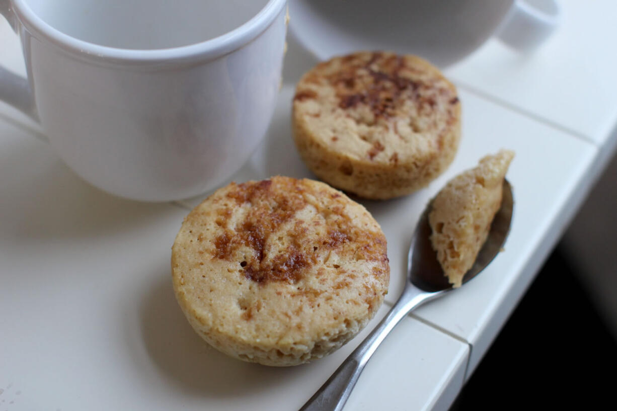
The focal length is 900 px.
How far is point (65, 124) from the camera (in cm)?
29.8
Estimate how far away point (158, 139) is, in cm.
29.8
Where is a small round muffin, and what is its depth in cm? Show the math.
Pixel: (279, 269)
Opposite edges: (173, 272), (388, 267)
Span in pixels = √((388 − 173)² + (272 − 267)²) = 215 px
Real span ≈ 7.0 cm
Depth = focal length × real span ÷ span in pixels = 900 × 7.0 ÷ 215 = 29.3 cm
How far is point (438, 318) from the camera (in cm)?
31.4
